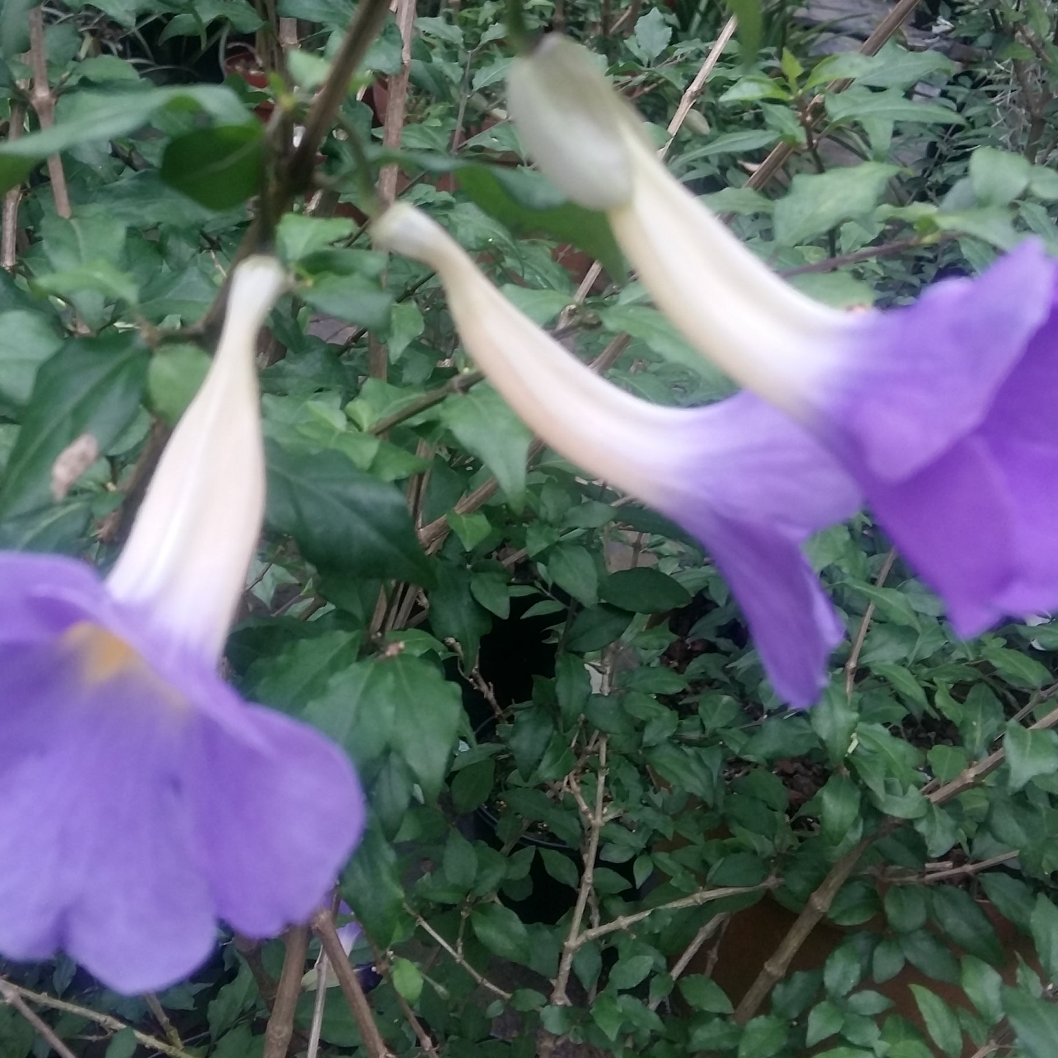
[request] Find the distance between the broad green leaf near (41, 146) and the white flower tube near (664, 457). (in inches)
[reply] 2.6
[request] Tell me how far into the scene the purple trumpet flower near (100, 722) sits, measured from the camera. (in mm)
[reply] 147
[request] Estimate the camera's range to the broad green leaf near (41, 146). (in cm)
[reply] 14.0
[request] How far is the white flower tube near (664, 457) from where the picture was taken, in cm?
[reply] 15.0
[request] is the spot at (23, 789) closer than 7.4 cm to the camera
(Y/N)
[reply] N.
